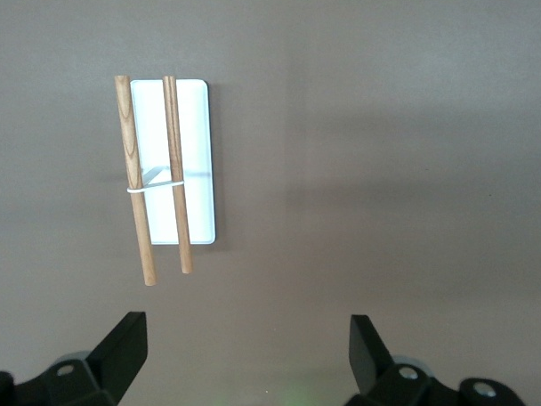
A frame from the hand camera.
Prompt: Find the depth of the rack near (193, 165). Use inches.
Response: about 19.6 inches

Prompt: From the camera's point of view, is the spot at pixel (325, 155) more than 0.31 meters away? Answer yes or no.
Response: yes

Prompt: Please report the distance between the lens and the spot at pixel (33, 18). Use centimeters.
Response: about 44.2 centimeters

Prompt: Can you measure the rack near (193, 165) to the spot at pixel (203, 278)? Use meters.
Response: about 0.186 meters

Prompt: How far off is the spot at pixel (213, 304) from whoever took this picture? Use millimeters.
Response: about 571 millimeters

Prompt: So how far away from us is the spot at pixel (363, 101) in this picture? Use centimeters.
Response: about 48.1 centimeters

